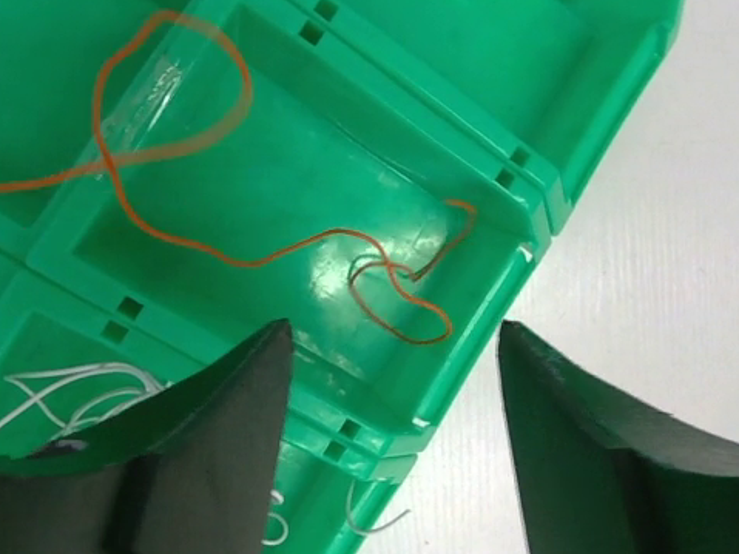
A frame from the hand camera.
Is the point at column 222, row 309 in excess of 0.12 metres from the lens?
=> Yes
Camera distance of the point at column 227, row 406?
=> 0.096 metres
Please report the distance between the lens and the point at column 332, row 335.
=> 0.296 metres
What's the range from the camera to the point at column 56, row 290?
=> 0.197 metres
